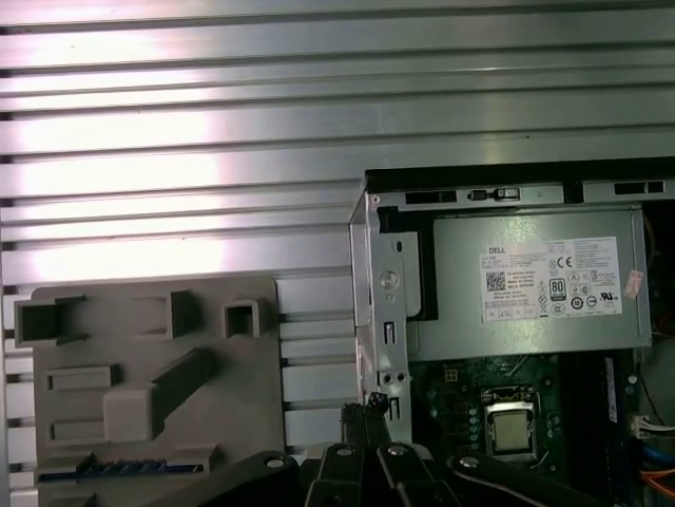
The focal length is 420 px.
When you look at this picture and think about how far things are from the camera, which would you say is nearer, the spot at (436, 186) or the spot at (94, 313)?
The spot at (436, 186).
What's farther from the viewpoint: the spot at (179, 410) or the spot at (642, 314)?
The spot at (179, 410) is the more distant one.
What's the distance from my viewpoint to the spot at (196, 330) (millimetres)?
The camera is 371 mm from the spot at (196, 330).
I want to know how far the spot at (51, 350) is from the camera. [millimetres]
Close to 367 mm.
what depth is the spot at (251, 259) at
[millimetres]
Somewhere near 379 mm.
